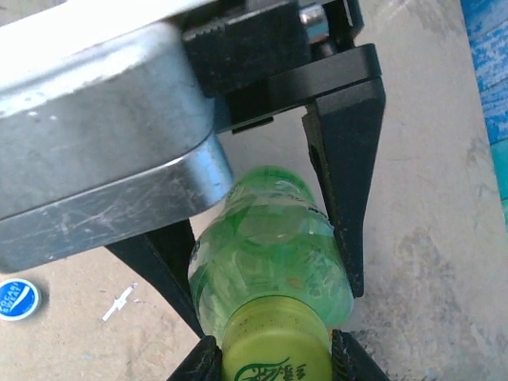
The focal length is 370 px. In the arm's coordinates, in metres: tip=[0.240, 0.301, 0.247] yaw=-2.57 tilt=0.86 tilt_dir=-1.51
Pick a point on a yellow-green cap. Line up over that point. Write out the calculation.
Yellow-green cap: pixel (276, 347)
Going straight down, the gripper lands at: (277, 353)
Gap right in the image ≈ -0.003 m
Gap up in the image ≈ 0.002 m
Image right, in the arm's axes = (cos(yaw), sin(yaw)) = (cos(-2.57), sin(-2.57)) = (-0.841, -0.541)
Image up, in the arm's axes = (-sin(yaw), cos(yaw)) = (0.541, -0.841)
Move = gap right × image right + gap up × image up = -0.003 × (-0.841, -0.541) + 0.002 × (0.541, -0.841) = (0.004, 0.000) m
Goal = tip + move = (0.240, 0.301) + (0.004, 0.000) = (0.244, 0.301) m
Length of the move = √(0.004² + 0.000²) = 0.004 m
Lined up before the move (within 0.02 m)? 0.004 < 0.02, so yes
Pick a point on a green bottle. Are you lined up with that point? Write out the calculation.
Green bottle: pixel (268, 280)
Going straight down, the gripper lands at: (277, 353)
Gap right in the image ≈ 0.005 m (measured in the arm's xy plane; from this camera angle, the point appears left of the landing spot)
Gap up in the image ≈ 0.021 m
Image right, in the arm's axes = (cos(yaw), sin(yaw)) = (cos(-2.57), sin(-2.57)) = (-0.841, -0.541)
Image up, in the arm's axes = (-sin(yaw), cos(yaw)) = (0.541, -0.841)
Move = gap right × image right + gap up × image up = 0.005 × (-0.841, -0.541) + 0.021 × (0.541, -0.841) = (0.007, -0.020) m
Goal = tip + move = (0.240, 0.301) + (0.007, -0.020) = (0.247, 0.281) m
Length of the move = √(0.007² + (-0.020)²) = 0.021 m
Lined up (within 0.02 m)? 0.021 ≥ 0.02, so no
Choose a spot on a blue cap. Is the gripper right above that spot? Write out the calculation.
Blue cap: pixel (14, 299)
Going straight down, the gripper lands at: (277, 353)
Gap right in the image ≈ -0.084 m
Gap up in the image ≈ 0.022 m
Image right, in the arm's axes = (cos(yaw), sin(yaw)) = (cos(-2.57), sin(-2.57)) = (-0.841, -0.541)
Image up, in the arm's axes = (-sin(yaw), cos(yaw)) = (0.541, -0.841)
Move = gap right × image right + gap up × image up = -0.084 × (-0.841, -0.541) + 0.022 × (0.541, -0.841) = (0.083, 0.027) m
Goal = tip + move = (0.240, 0.301) + (0.083, 0.027) = (0.323, 0.328) m
Length of the move = √(0.083² + 0.027²) = 0.087 m
Lined up (within 0.02 m)? 0.087 ≥ 0.02, so no
